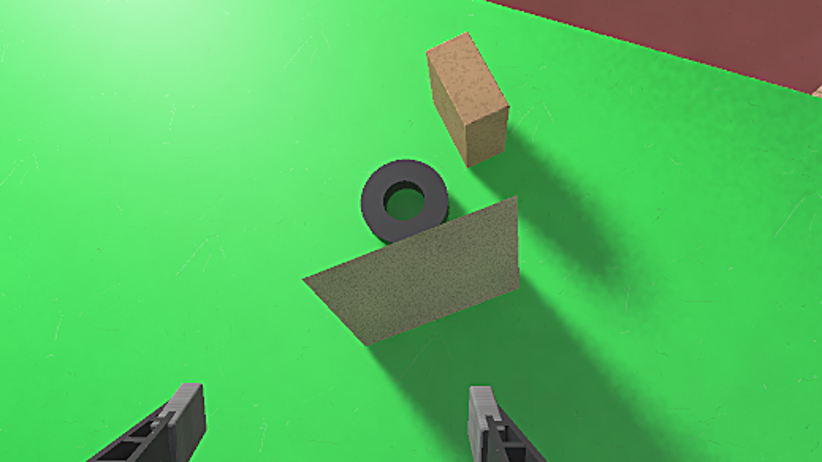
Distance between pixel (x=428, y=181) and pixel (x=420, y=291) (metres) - 0.101 m
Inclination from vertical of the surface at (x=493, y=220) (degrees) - 12°
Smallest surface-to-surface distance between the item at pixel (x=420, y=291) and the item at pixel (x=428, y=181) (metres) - 0.028 m
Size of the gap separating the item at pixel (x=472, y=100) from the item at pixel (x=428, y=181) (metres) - 0.023 m
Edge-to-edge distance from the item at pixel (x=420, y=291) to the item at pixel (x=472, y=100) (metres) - 0.074 m
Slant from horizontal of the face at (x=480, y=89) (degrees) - 0°
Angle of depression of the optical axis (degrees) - 74°
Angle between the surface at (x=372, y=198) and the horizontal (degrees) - 0°
